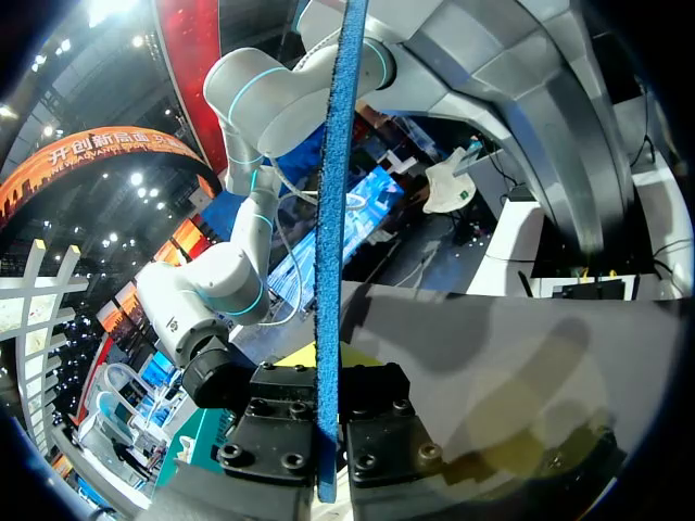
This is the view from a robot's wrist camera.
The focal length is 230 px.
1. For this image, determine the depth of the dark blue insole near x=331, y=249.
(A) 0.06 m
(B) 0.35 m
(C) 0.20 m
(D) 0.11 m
(A)
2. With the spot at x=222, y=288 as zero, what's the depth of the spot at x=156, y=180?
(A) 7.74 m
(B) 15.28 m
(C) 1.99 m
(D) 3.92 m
(D)
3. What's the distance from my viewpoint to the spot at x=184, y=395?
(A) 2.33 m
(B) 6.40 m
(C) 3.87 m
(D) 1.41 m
(C)
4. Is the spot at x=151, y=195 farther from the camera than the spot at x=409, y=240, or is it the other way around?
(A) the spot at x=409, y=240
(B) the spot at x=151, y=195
(B)
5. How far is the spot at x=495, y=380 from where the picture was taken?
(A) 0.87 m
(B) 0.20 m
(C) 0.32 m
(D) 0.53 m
(B)
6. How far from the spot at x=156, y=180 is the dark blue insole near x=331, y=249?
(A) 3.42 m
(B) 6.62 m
(B)
